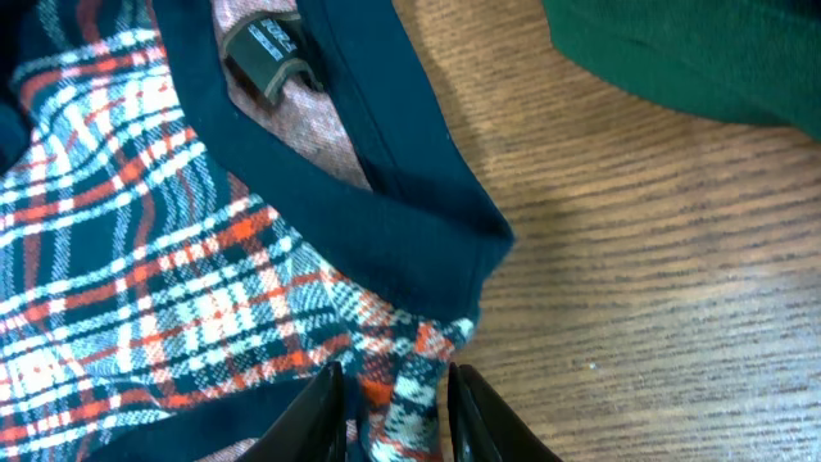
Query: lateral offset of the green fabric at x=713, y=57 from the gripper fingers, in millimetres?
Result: 66 millimetres right.
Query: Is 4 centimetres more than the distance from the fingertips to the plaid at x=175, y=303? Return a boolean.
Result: False
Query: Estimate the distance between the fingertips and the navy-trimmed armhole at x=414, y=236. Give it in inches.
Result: 1.3 inches.
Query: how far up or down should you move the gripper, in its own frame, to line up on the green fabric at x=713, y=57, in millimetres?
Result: 68 millimetres up.
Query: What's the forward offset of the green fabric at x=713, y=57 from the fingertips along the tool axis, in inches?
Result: 1.0 inches.
